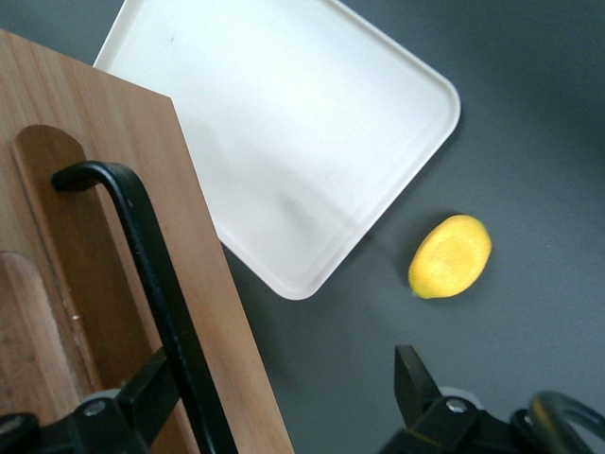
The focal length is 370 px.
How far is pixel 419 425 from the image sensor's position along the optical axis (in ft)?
0.281

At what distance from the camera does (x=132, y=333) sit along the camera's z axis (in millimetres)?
152

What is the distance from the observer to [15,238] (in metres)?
0.129

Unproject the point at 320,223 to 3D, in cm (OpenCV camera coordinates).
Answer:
(1.5, -0.4, 38.9)

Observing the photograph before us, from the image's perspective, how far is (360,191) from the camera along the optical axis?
0.373 m

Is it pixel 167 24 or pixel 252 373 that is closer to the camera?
pixel 252 373

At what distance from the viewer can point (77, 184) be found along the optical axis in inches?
5.58

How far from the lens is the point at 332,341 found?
1.319 feet

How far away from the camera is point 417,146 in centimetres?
35.2

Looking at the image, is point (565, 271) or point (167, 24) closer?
point (565, 271)

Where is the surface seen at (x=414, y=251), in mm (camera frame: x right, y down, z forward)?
(108, 24, 365)

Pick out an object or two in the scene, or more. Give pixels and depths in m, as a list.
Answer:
- handle (155, 283): 0.122 m

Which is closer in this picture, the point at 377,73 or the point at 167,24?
the point at 377,73

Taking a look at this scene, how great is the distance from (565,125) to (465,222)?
0.399 feet

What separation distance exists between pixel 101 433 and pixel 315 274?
1.044 feet

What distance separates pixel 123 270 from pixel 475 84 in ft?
1.079

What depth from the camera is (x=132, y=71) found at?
43.6cm

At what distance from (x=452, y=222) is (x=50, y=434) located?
30.9 cm
